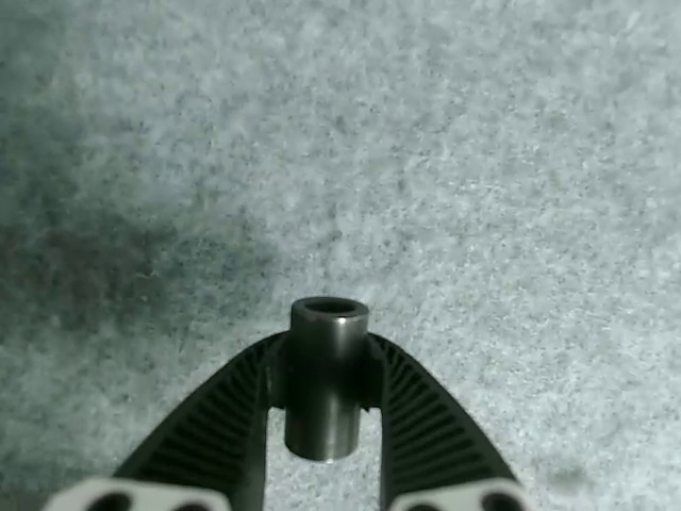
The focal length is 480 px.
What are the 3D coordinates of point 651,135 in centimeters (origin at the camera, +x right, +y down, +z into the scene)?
(11.6, -4.6, 18.7)

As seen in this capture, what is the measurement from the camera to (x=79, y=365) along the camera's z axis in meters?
0.153

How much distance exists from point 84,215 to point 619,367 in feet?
0.652

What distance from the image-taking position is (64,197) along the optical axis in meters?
0.153

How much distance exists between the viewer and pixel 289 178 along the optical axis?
0.165 meters

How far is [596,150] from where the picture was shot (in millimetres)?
183

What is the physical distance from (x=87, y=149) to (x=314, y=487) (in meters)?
0.135

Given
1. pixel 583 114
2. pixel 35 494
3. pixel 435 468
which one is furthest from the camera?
pixel 583 114

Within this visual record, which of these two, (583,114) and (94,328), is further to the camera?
(583,114)

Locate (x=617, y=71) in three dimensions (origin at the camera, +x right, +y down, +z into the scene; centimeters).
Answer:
(10.2, -7.0, 18.4)

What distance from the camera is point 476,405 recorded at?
17.6 centimetres

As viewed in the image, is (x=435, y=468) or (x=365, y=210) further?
(x=365, y=210)

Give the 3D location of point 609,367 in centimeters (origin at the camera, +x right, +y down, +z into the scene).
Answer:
(9.8, 4.3, 18.4)

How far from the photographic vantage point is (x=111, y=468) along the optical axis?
0.153 metres

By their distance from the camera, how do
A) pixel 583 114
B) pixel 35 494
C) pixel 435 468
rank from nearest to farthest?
pixel 435 468, pixel 35 494, pixel 583 114

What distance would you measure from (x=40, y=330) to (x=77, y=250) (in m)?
0.027

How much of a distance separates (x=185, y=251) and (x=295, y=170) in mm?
46

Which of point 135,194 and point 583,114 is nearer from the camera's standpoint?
point 135,194

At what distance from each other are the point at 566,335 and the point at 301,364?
114 millimetres

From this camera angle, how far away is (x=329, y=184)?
0.167 m

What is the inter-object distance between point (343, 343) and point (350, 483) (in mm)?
81

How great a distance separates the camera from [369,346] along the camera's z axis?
121 millimetres

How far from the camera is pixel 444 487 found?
7.9cm
